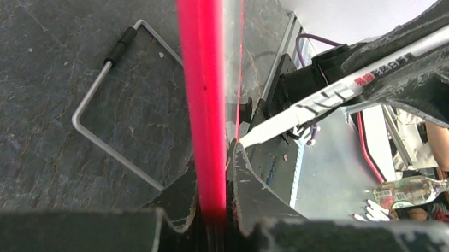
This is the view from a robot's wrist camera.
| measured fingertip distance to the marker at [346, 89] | 6.7 centimeters |
